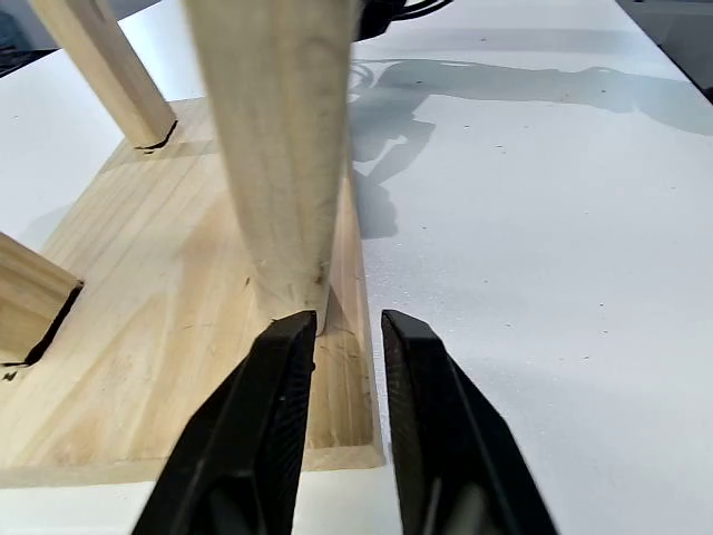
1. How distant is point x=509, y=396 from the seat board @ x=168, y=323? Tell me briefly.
About 5.1 in.
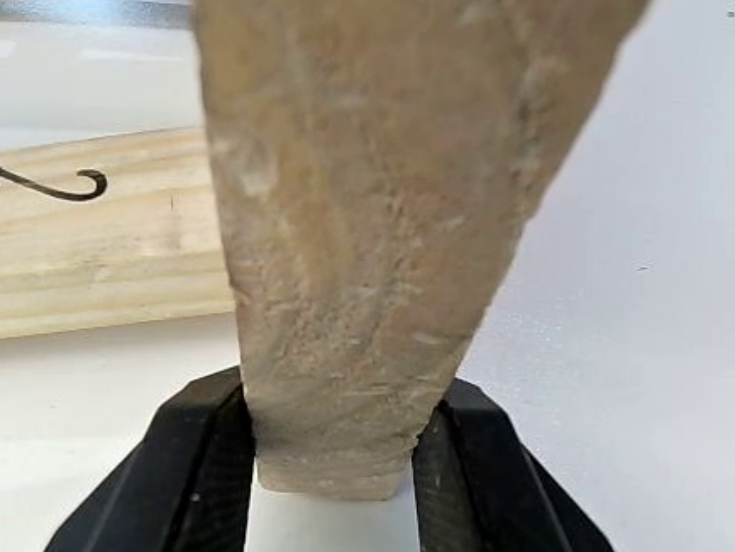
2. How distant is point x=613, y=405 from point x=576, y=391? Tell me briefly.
About 0.3 in.
